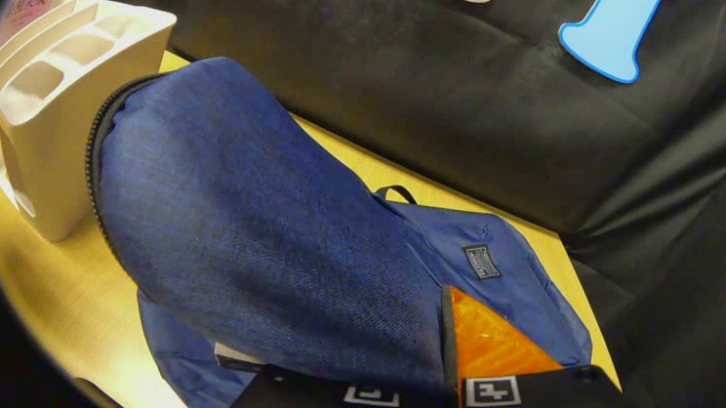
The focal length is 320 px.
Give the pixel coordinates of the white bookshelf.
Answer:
(56, 121)

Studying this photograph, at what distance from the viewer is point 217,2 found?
46.5 centimetres

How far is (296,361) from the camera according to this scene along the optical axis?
0.278 feet

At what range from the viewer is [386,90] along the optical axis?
0.501 metres

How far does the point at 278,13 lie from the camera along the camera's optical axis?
0.459 metres

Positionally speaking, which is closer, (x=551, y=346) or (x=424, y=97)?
(x=551, y=346)

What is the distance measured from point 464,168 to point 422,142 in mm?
97

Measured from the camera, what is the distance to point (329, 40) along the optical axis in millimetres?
470

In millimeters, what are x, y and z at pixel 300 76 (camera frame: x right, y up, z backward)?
(-127, 257, -529)

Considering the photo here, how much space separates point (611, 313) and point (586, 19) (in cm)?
92.6

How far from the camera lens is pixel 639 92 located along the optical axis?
1.186 feet

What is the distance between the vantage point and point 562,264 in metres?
0.508

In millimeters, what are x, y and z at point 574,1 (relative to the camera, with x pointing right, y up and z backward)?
(321, 365, -312)

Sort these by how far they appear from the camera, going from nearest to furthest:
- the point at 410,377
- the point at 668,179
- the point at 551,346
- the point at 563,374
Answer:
the point at 563,374 → the point at 410,377 → the point at 551,346 → the point at 668,179

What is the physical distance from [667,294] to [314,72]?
1062 millimetres

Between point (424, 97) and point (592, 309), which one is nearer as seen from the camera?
point (424, 97)

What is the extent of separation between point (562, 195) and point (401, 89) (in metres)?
0.397

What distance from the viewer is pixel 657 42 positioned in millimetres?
293
